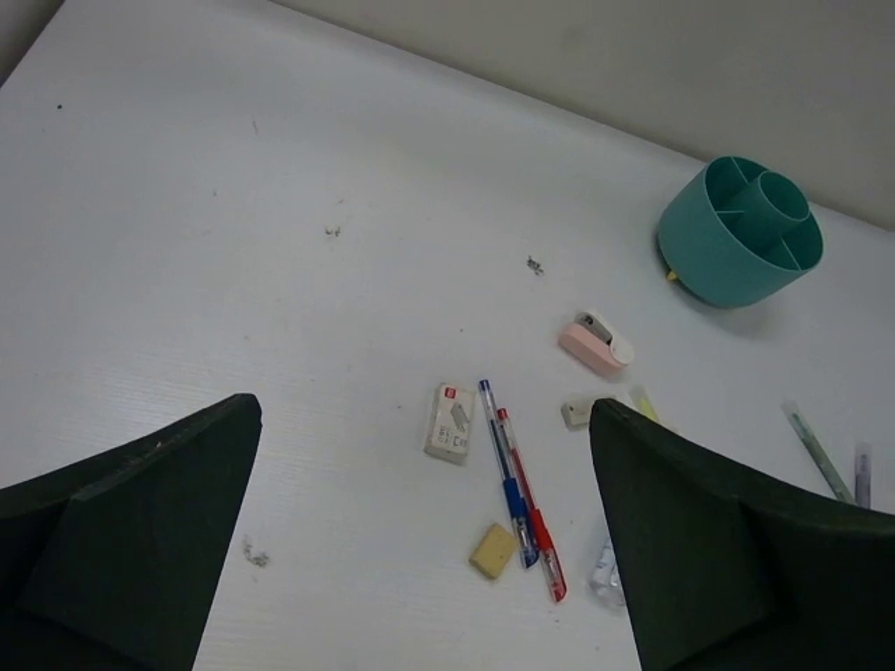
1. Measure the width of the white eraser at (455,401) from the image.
30 mm
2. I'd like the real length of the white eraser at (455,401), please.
58 mm
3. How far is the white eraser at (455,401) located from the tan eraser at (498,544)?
110 mm
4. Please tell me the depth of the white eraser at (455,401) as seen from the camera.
430 mm
